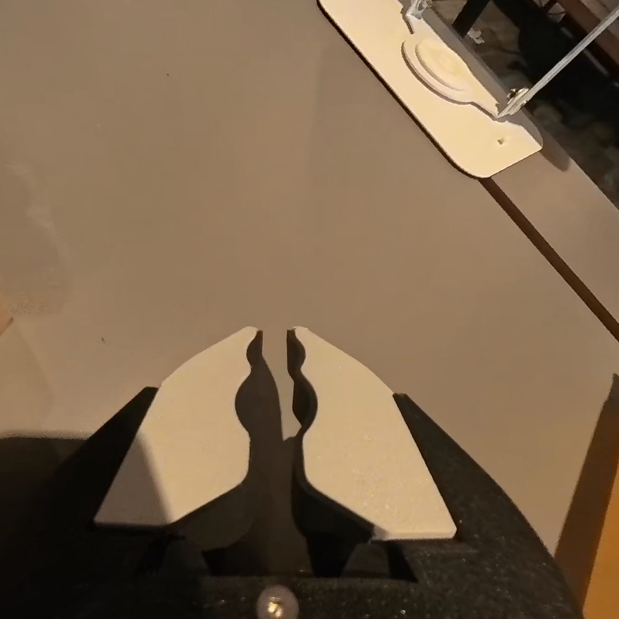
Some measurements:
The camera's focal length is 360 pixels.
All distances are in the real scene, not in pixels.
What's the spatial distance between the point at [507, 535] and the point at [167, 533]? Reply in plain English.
They're about 5.8 cm apart.
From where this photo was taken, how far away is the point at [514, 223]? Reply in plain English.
Around 32.9 cm.
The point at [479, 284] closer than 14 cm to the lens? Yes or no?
No.
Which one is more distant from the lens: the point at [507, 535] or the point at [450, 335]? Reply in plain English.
The point at [450, 335] is deeper.
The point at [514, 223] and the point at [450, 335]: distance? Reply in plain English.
Approximately 15.0 cm.
